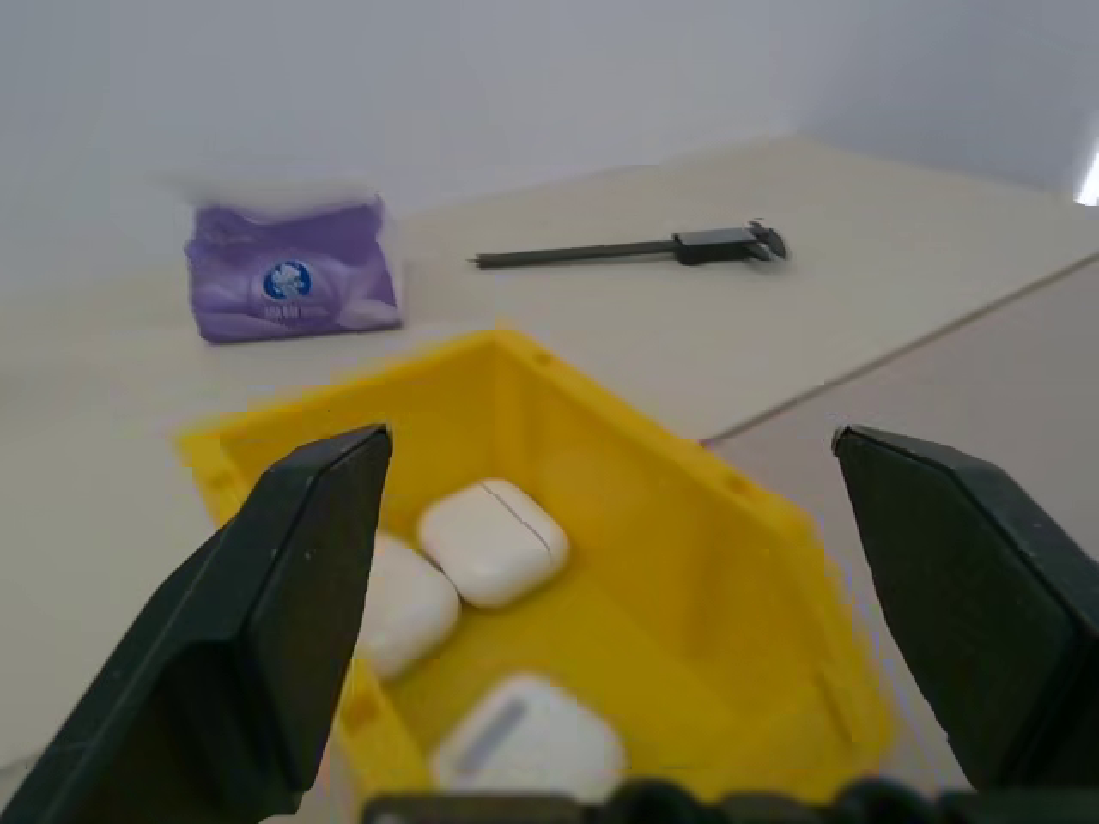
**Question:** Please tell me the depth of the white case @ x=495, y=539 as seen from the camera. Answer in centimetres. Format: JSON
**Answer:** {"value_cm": 23.2}

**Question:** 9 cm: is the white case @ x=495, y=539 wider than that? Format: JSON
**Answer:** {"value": false}

